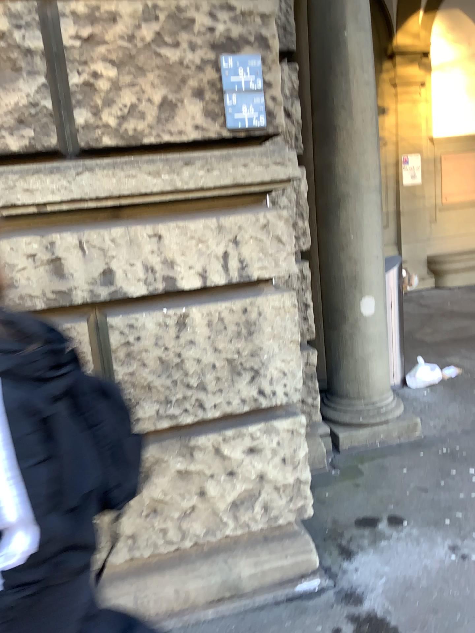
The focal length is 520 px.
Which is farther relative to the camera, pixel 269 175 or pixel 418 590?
pixel 418 590

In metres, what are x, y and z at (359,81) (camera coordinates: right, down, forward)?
(0.71, -1.32, 3.04)

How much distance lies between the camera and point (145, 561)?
2033 mm

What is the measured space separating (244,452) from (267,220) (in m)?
0.90

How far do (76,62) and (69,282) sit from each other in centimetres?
70

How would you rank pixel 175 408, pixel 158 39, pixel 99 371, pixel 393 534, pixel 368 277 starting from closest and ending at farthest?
pixel 99 371 < pixel 158 39 < pixel 175 408 < pixel 393 534 < pixel 368 277

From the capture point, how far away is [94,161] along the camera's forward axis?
173cm

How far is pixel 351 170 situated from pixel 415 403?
6.01 feet

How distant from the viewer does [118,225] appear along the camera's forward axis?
179 cm

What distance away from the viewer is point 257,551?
85.2 inches

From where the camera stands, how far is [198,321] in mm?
1913

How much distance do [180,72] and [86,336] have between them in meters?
0.98

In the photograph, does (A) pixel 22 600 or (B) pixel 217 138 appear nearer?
(A) pixel 22 600

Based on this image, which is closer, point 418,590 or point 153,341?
point 153,341

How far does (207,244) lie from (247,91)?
54cm

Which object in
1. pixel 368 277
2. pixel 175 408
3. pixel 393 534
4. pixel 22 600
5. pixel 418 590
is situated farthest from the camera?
pixel 368 277

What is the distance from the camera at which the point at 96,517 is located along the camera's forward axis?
144 cm

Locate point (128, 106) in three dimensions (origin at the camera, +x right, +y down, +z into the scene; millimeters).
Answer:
(-357, -673, 1735)

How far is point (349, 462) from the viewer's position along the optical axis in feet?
10.3

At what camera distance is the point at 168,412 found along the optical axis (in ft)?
6.38

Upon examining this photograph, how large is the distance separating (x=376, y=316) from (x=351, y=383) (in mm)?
460

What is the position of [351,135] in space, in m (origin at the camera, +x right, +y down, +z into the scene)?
(0.68, -1.02, 3.09)

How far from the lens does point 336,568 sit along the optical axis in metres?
2.25
